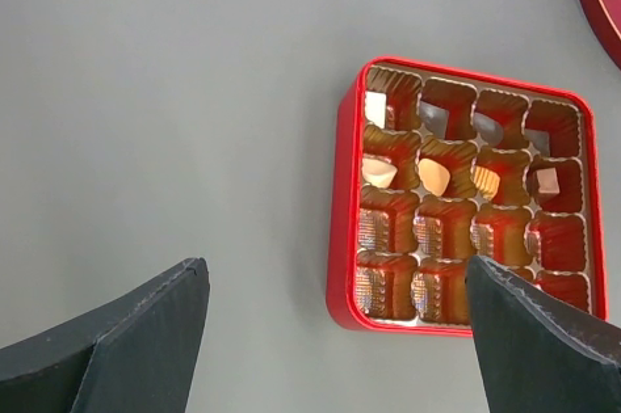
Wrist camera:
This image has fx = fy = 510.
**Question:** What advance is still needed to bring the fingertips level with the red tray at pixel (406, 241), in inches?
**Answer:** 5.2 inches

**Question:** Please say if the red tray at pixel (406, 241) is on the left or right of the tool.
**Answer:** right

